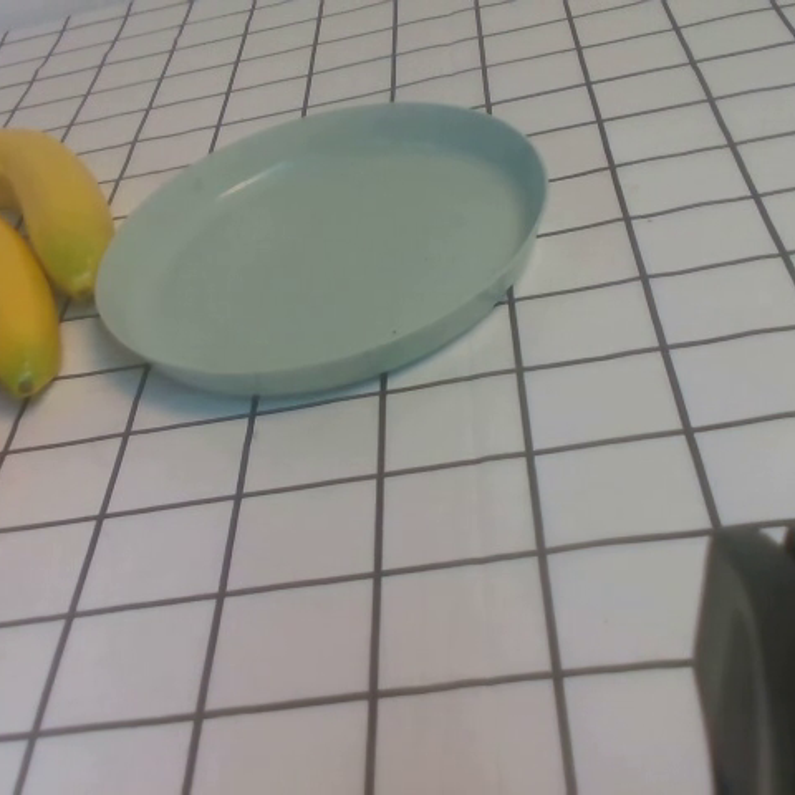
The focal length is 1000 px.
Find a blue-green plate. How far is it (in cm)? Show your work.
Location: (327, 249)
Edge pixels: (101, 315), (545, 188)
Apparent size = √((545 - 101)² + (315 - 188)²) = 462 px
True size ≈ 18.9 cm
Depth = focal length · true size / apparent size = 1000 · 18.9 / 462 = 40.9 cm
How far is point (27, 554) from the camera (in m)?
0.34
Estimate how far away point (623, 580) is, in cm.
28.1
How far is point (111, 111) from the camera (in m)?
0.64
